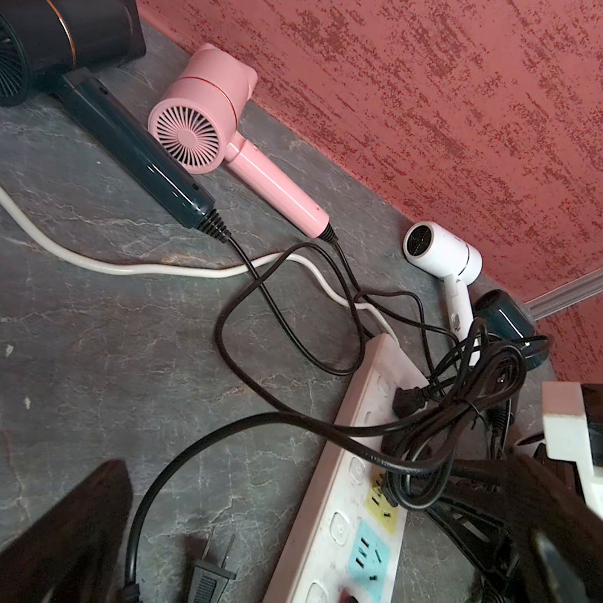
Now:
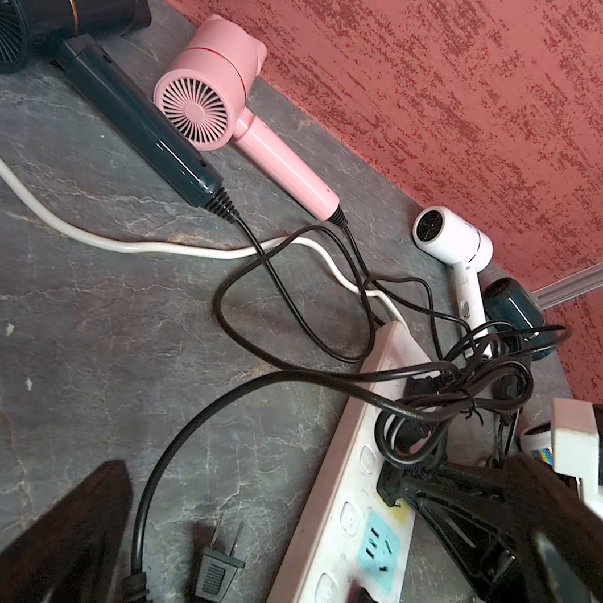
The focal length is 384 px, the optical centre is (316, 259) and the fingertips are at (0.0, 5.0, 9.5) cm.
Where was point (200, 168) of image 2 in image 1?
[193, 191]
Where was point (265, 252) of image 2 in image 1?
[257, 271]
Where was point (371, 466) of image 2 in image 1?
[360, 477]
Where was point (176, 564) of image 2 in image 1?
[168, 577]
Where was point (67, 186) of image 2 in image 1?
[65, 212]
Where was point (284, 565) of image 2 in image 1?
[275, 577]
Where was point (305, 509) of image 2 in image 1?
[295, 521]
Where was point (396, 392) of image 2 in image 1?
[385, 404]
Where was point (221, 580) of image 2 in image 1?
[213, 592]
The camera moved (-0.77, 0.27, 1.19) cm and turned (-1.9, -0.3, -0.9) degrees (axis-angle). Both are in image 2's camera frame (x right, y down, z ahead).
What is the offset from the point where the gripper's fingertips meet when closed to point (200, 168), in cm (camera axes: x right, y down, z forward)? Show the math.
Same point in image 1: (193, 191)
Lens distortion: small
Corrected for the turn = (193, 191) rotated by (1.9, 0.3, 0.9) degrees = (196, 176)
Shift in y = 176 − 168 = 8 px, too small to triangulate
Estimated depth ≈ 29.6 cm
Right of the camera ≈ -8.9 cm
Down from the camera ≈ -6.6 cm
From the fingertips = (right, down, depth) − fingertips = (-8.9, -6.6, 29.6) − (0.0, 5.0, 9.5) = (-8.9, -11.6, 20.1) cm
Between the fingers? no
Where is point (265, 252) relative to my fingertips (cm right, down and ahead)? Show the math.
Same point in image 1: (257, 271)
Lens distortion: small
Corrected for the turn = (257, 271) rotated by (1.9, 0.3, 0.9) degrees = (259, 257)
Shift in x = 259 − 265 = -6 px, too small to triangulate
Estimated depth ≈ 34.0 cm
Right of the camera = (x − centre x) × depth ÷ focal length = (265 − 316) × 34.0 ÷ 384 = -4.5 cm
Down from the camera = (y − centre y) × depth ÷ focal length = (252 − 259) × 34.0 ÷ 384 = -0.6 cm
From the fingertips = (right, down, depth) − fingertips = (-4.5, -0.6, 34.0) − (0.0, 5.0, 9.5) = (-4.5, -5.6, 24.5) cm
Between the fingers? no
